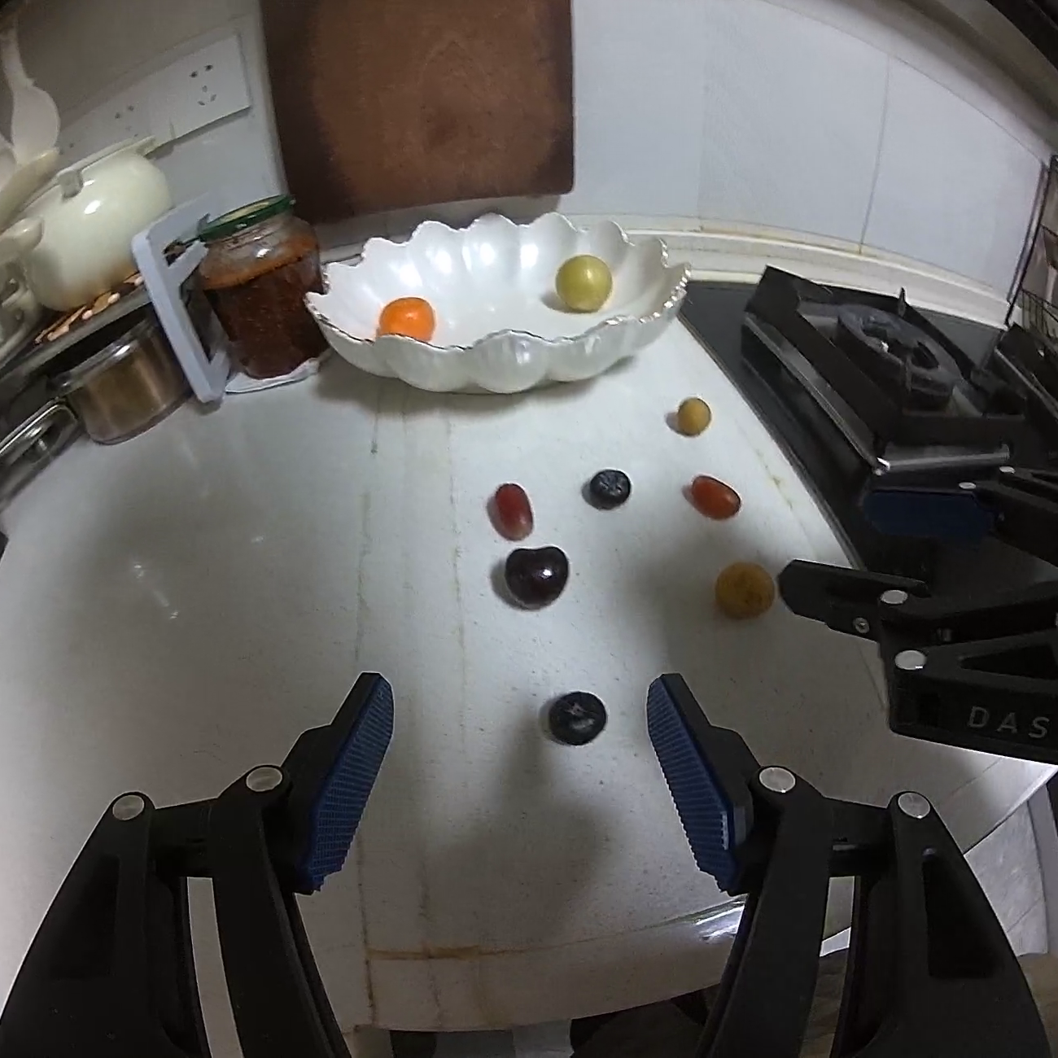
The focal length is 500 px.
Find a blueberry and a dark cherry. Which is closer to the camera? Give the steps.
Blueberry: pixel (576, 719), depth ≈ 18.0 cm
Dark cherry: pixel (535, 576), depth ≈ 21.2 cm
Depths: 18.0 < 21.2
Answer: blueberry
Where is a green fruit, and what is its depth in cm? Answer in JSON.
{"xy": [584, 281], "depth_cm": 35.4}
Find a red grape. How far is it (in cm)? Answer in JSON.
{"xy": [513, 509], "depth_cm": 24.4}
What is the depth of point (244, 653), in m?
0.22
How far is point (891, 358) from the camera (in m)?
0.27
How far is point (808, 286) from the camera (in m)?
0.32
